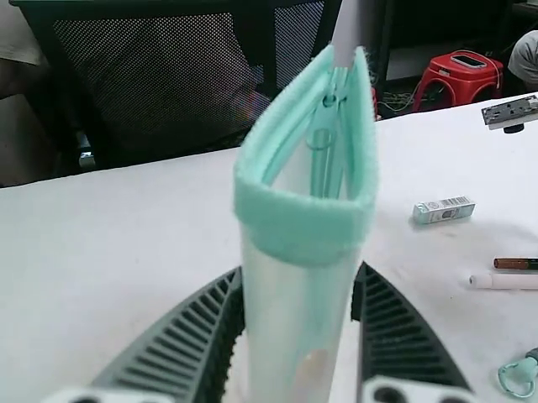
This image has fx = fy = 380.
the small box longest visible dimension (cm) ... 5.8
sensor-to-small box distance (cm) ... 37.6
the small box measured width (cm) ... 2.0
